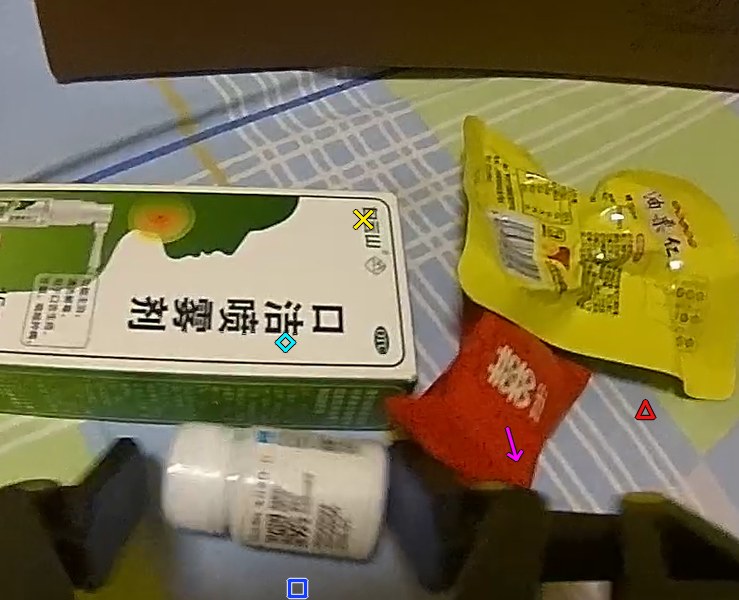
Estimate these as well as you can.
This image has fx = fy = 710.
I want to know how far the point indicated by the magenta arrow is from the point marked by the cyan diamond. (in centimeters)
It's about 6.0cm.
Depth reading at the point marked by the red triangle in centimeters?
The point marked by the red triangle sits about 20.0cm away.
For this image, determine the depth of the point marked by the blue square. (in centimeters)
15.8cm, roughly.
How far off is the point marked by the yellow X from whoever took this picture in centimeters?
It's about 18.1cm away.
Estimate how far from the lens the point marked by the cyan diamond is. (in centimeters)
15.8cm.
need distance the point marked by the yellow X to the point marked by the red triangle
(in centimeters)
Roughly 10.2cm.
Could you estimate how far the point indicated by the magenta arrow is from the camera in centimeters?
The camera is 16.1cm from the point indicated by the magenta arrow.
